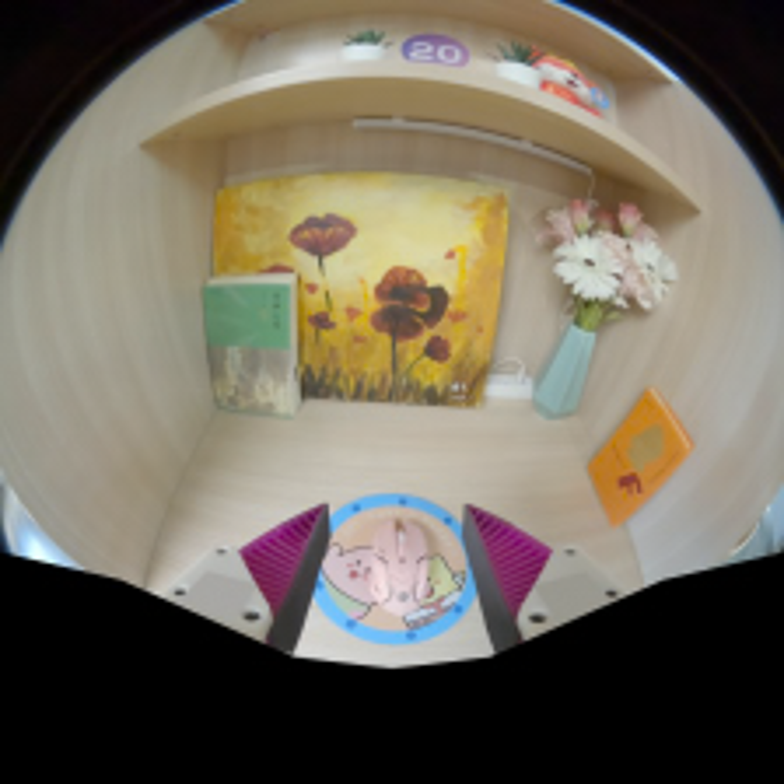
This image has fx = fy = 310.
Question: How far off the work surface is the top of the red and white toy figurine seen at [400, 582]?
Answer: It reaches 4.3 cm.

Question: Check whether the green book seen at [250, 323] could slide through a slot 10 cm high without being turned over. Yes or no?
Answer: No

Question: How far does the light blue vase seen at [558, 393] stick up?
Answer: It stands 19.0 cm high.

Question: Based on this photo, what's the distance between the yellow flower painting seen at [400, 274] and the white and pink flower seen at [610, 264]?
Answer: Best guess: 32.7 cm.

